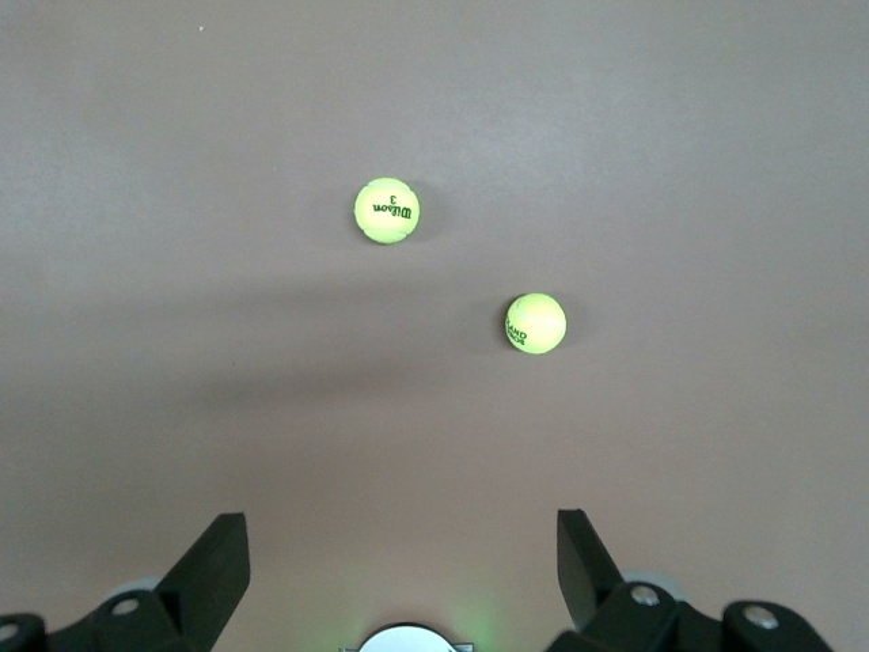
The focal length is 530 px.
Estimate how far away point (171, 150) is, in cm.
58.3
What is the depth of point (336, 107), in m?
0.574
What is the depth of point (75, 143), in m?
0.579
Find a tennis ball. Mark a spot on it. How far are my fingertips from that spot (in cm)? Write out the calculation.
Where the fingertips would meet: pixel (403, 519), depth ≈ 16.4 cm
Tennis ball: pixel (387, 204), depth ≈ 53.6 cm
Ahead = object depth - fingertip depth = 53.6 - 16.4 = 37.2 cm
Right of the fingertips ≈ -4.0 cm
Down from the fingertips ≈ -18.6 cm
Straight-line distance = √(ahead² + right² + down²) = √(37.2² + (-4.0)² + (-18.6)²) = 41.8 cm
